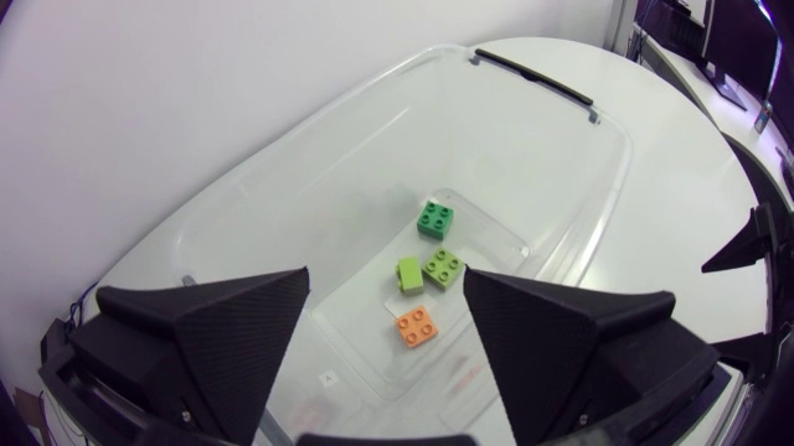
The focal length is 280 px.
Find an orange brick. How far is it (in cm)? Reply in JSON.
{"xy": [418, 325], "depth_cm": 24.4}
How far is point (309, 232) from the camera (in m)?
0.226
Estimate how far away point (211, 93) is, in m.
0.339
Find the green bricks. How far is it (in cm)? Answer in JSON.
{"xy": [434, 219], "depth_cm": 30.3}
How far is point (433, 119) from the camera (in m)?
0.264
